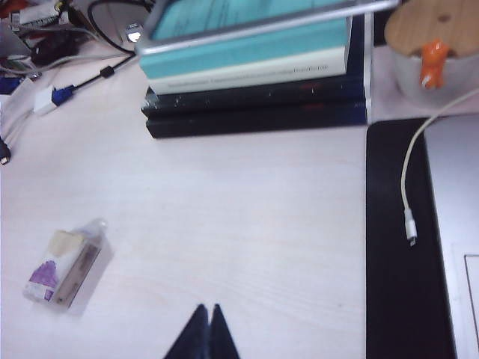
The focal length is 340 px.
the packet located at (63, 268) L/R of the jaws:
Left.
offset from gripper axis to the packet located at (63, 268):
Left 19.3 cm, then down 20.0 cm.
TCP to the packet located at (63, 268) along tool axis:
20.3 cm.
